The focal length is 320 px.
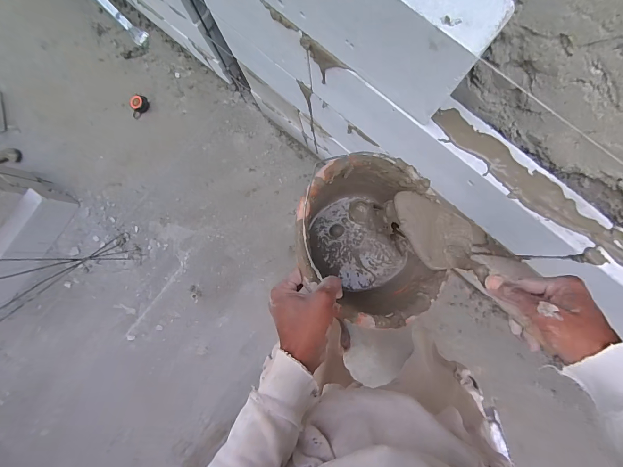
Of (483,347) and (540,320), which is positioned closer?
(540,320)

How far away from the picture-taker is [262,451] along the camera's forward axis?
0.338m

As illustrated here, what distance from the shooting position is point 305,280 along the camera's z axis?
0.438m

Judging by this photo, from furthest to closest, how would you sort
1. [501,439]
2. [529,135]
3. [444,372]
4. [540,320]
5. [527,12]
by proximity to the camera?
[501,439], [444,372], [529,135], [527,12], [540,320]

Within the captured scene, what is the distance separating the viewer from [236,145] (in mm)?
1473

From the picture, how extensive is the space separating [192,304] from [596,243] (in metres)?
1.381

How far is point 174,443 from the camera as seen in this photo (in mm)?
1424

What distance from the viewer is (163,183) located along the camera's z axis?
1.487 metres

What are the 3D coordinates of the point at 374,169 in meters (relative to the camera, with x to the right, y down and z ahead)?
(0.098, -0.101, 0.509)

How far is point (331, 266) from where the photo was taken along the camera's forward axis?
582 mm

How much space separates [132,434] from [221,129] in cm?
148.4

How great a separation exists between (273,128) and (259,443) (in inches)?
51.41

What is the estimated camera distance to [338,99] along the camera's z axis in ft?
2.375

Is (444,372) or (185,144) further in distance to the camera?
(185,144)

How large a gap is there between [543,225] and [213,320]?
1.276 meters

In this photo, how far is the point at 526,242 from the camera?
2.107ft

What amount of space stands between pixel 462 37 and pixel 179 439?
1.714m

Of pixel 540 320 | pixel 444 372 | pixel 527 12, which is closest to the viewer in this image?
pixel 540 320

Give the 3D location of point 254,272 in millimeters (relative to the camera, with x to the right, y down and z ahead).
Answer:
(-256, 175, 1450)

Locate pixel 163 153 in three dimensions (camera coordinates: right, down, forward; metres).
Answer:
(-0.693, -0.374, 1.499)

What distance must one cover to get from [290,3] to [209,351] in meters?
1.355

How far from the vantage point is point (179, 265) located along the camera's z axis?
4.805 feet

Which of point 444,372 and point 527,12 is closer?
point 527,12
